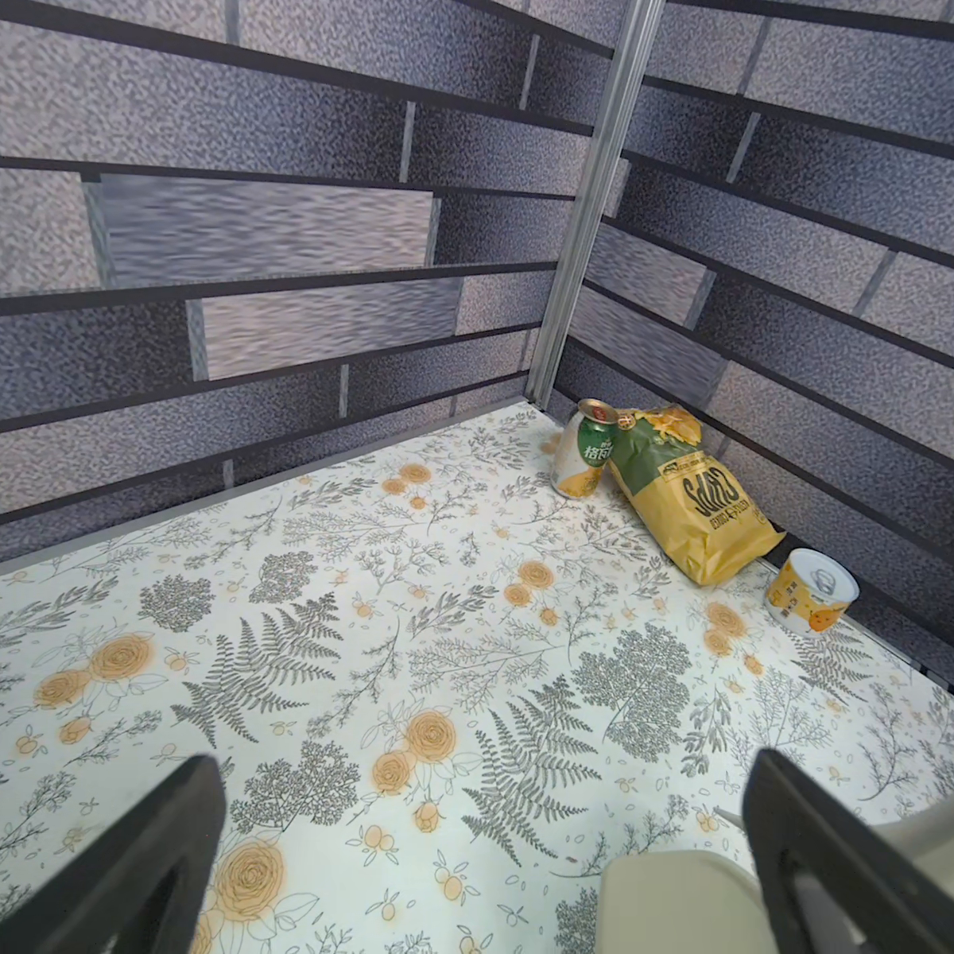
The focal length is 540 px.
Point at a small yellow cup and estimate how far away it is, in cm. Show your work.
Position in the image: (812, 591)
Opposite edges: (791, 625), (833, 560)
Apparent size = √((833 - 791)² + (625 - 560)²) = 77 px
Actual size ≈ 8.6 cm
Distance from the camera = focal length × actual size / apparent size = 540 × 8.6 / 77 = 60.3 cm
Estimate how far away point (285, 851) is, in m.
0.35
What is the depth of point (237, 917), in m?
0.32
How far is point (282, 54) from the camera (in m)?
0.45
